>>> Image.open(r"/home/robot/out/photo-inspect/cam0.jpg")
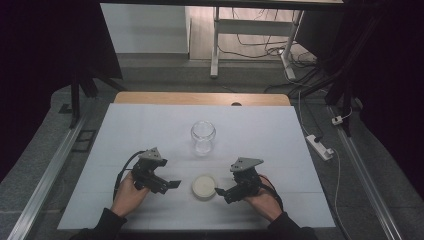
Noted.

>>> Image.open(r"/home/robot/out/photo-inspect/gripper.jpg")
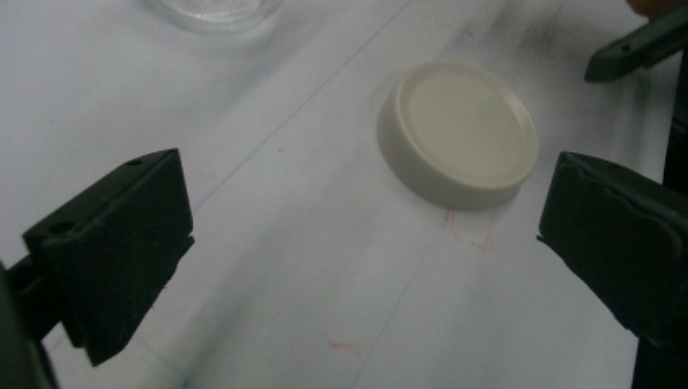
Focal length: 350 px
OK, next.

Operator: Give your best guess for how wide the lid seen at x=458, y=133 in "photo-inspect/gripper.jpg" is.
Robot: Roughly 79 mm.
